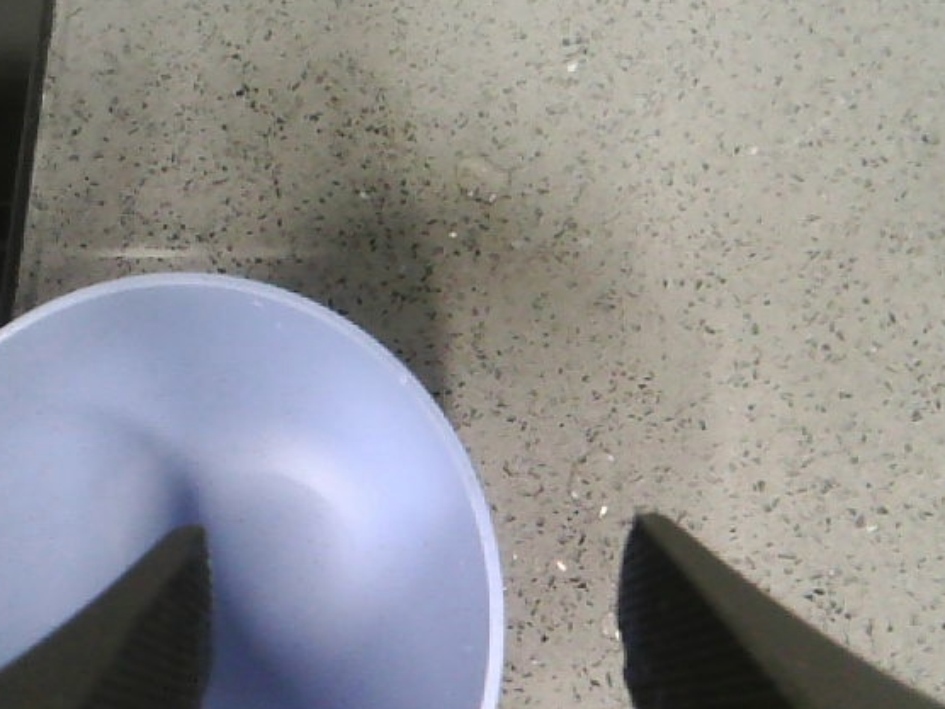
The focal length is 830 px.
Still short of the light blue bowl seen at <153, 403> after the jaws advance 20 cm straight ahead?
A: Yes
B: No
B
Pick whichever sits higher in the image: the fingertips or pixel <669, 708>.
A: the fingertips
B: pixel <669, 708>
A
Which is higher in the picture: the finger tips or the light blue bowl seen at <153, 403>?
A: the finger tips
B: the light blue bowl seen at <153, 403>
B
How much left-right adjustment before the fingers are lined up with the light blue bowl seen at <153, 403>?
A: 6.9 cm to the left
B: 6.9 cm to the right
A
